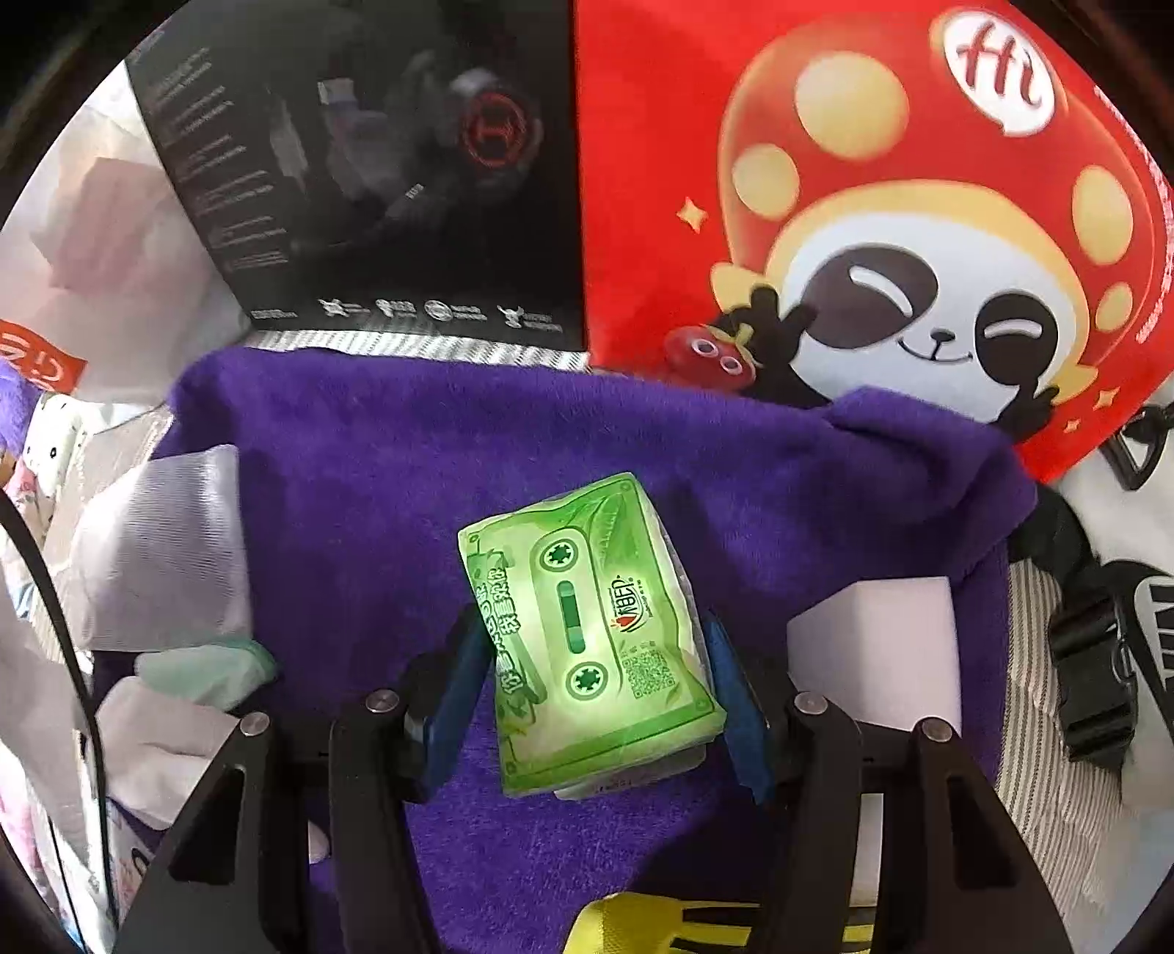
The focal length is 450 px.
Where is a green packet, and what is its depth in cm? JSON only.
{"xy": [580, 597], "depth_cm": 10.5}
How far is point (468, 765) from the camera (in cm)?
11.6
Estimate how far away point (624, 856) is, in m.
0.10
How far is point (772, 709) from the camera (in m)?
0.07
